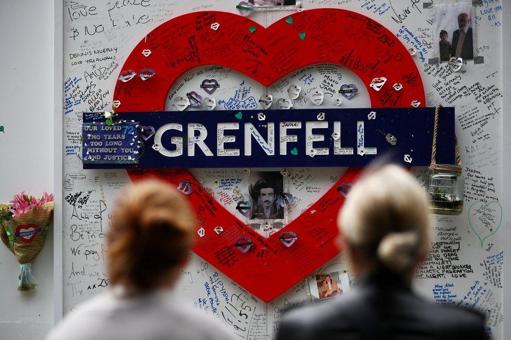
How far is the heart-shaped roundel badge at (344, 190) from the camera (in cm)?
427.7
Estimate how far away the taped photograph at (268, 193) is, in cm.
438.7
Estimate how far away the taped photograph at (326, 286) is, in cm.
428.1
